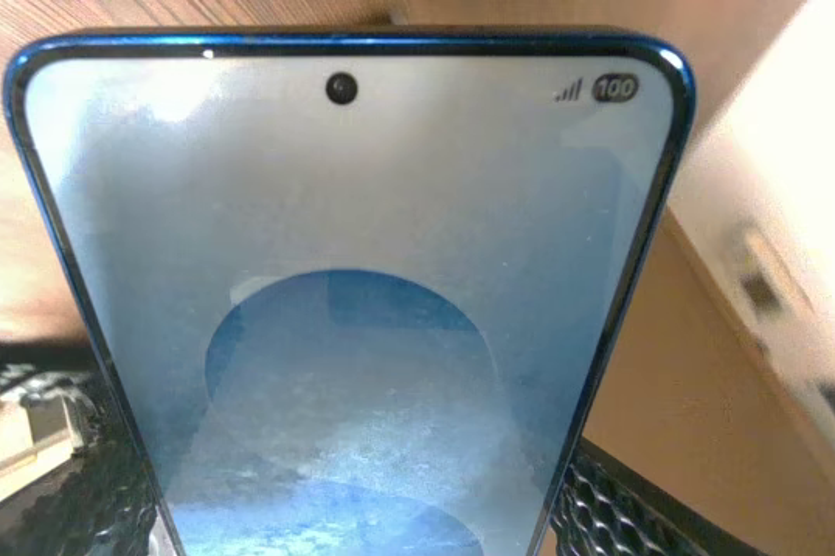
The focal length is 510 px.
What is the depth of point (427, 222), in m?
0.063
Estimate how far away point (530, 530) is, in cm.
9.5
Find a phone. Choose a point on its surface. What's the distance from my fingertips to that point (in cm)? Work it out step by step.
Where the fingertips would meet: pixel (356, 458), depth ≈ 9.5 cm
Phone: pixel (351, 207), depth ≈ 6.2 cm
Ahead = object depth - fingertip depth = 6.2 - 9.5 = -3.3 cm
Right of the fingertips ≈ 0.0 cm
Down from the fingertips ≈ -4.3 cm
Total distance = √(ahead² + right² + down²) = √((-3.3)² + 0.0² + (-4.3)²) = 5.4 cm
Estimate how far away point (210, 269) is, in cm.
6.6
